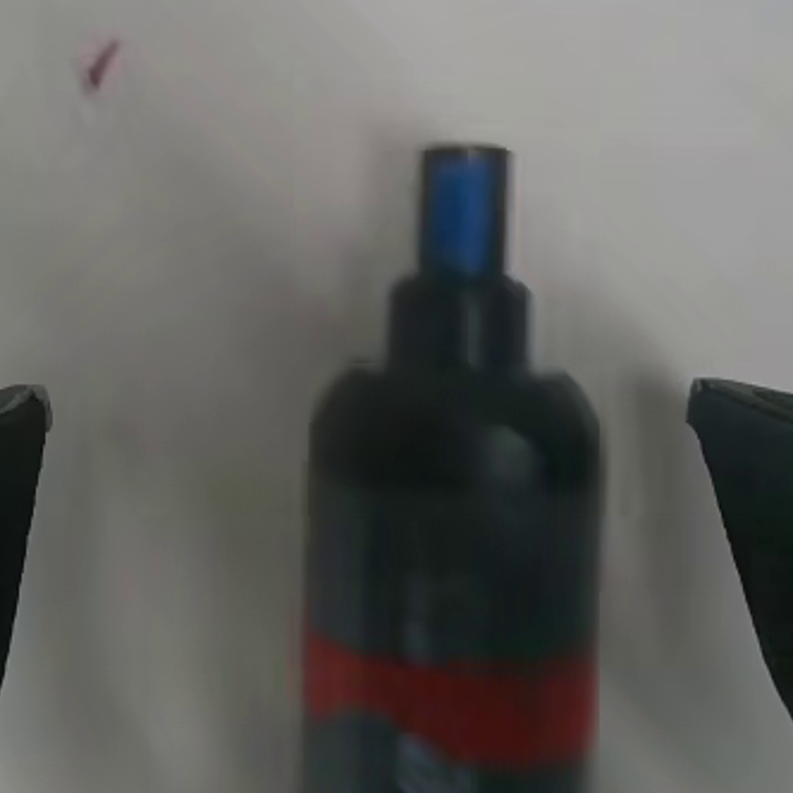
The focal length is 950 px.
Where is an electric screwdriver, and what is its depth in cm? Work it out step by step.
Position in the image: (447, 567)
Endpoints: (307, 519), (600, 527)
Span in pixels = sqrt((600 - 307)^2 + (527 - 519)^2) = 293 px
True span ≈ 3.3 cm
Distance from the camera = focal length * true span / span in pixels = 950 * 3.3 / 293 = 10.7 cm
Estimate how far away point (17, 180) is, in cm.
13.3
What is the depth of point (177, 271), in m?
0.128
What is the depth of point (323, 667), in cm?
10.7
